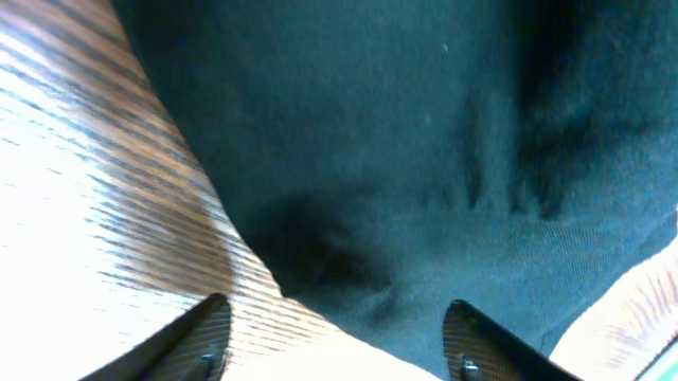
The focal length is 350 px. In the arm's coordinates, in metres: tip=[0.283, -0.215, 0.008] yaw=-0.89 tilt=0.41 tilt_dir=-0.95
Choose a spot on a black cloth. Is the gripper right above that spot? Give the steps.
Black cloth: at (431, 138)
Where the gripper would land: (316, 276)
Gap right in the image ≈ 0.036 m
Gap up in the image ≈ 0.041 m
Image right, in the arm's axes = (cos(yaw), sin(yaw)) = (cos(-0.89), sin(-0.89)) = (0.629, -0.777)
Image up, in the arm's axes = (-sin(yaw), cos(yaw)) = (0.777, 0.629)
Move = gap right × image right + gap up × image up = 0.036 × (0.629, -0.777) + 0.041 × (0.777, 0.629) = (0.055, -0.002) m
New position = tip + move = (0.283, -0.215) + (0.055, -0.002) = (0.338, -0.217) m
Distance to move = √(0.055² + (-0.002)²) = 0.055 m
Lined up (within 0.02 m)? 0.055 ≥ 0.02, so no
